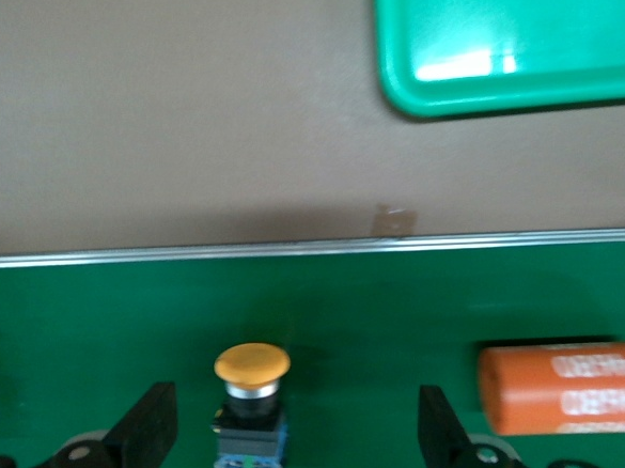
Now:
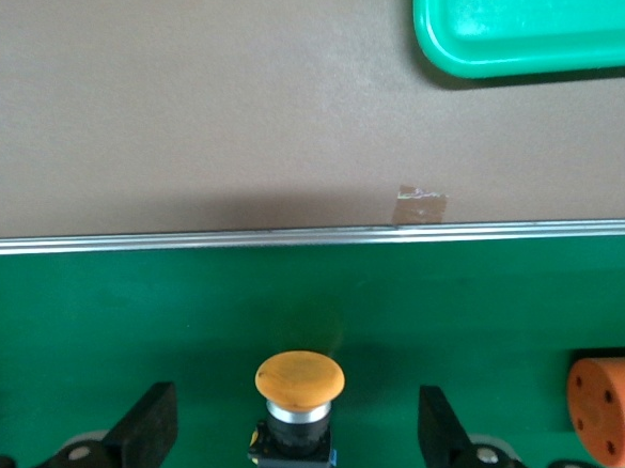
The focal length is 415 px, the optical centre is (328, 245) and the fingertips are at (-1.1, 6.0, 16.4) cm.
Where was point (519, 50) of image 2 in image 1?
[469, 92]
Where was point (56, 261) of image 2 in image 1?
[86, 271]
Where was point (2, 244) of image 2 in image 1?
[44, 257]
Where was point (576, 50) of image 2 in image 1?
[516, 92]
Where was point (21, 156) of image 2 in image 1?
[62, 184]
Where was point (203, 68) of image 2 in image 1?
[210, 110]
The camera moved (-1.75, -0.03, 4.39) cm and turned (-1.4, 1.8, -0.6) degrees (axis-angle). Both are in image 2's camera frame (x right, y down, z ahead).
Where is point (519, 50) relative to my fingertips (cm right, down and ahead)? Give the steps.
Same point in image 1: (469, 92)
Lens distortion: small
With the camera's turn undone = (469, 92) rotated by (1.4, -1.8, 0.6) degrees = (457, 83)
Disparity in x = 457 − 519 = -62 px
Pixels from centre = 457 − 328 = 129 px
Depth = (focal length × move right − pixels from centre × move ahead) ÷ disparity = (415 × (-1.75) − 129 × 4.39) ÷ (-62) = (-726.25 − 566.31) ÷ (-62) = -1292.56 ÷ (-62) = 20.8 cm
Right of the camera ≈ 9.7 cm
Down from the camera ≈ -9.9 cm
Offset = (right, down, depth) − fingertips = (9.7, -9.9, 20.8) − (-1.1, 6.0, 16.4) = (10.8, -15.9, 4.4) cm
Would closing now pinch that exact spot? no
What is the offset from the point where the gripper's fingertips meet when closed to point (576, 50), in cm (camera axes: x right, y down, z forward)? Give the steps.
Same point in image 1: (516, 92)
Lens distortion: small
With the camera's turn undone = (516, 92) rotated by (1.4, -1.8, 0.6) degrees = (504, 84)
Disparity in x = 504 − 576 = -72 px
Pixels from centre = 504 − 328 = 176 px
Depth = (focal length × move right − pixels from centre × move ahead) ÷ disparity = (415 × (-1.75) − 176 × 4.39) ÷ (-72) = (-726.25 − 772.64) ÷ (-72) = -1498.89 ÷ (-72) = 20.8 cm
Right of the camera ≈ 12.6 cm
Down from the camera ≈ -9.9 cm
Offset = (right, down, depth) − fingertips = (12.6, -9.9, 20.8) − (-1.1, 6.0, 16.4) = (13.7, -15.9, 4.4) cm
Would closing now pinch that exact spot? no
